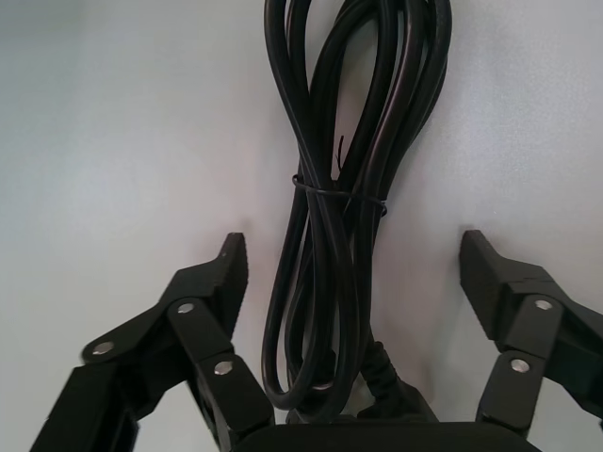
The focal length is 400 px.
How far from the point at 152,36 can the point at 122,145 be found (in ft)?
0.146

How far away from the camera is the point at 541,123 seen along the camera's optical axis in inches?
5.33

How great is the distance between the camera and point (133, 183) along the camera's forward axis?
0.175m

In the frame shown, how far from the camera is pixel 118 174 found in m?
0.175

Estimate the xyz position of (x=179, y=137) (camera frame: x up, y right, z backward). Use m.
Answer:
(0.036, -0.049, -0.165)

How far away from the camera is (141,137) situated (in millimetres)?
168

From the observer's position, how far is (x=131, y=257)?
0.185m

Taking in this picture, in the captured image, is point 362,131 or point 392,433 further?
point 362,131

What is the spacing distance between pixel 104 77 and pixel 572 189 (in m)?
0.180

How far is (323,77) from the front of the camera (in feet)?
0.448

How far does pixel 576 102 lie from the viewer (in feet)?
0.432

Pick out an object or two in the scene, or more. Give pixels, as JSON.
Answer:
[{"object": "power cord", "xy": [334, 235]}]

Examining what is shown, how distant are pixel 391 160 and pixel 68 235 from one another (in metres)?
0.146

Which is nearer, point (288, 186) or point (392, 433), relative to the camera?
point (392, 433)

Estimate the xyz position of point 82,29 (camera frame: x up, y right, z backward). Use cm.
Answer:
(7.5, -8.3, -16.0)

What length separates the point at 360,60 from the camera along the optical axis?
0.145 m

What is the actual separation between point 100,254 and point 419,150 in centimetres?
14.6
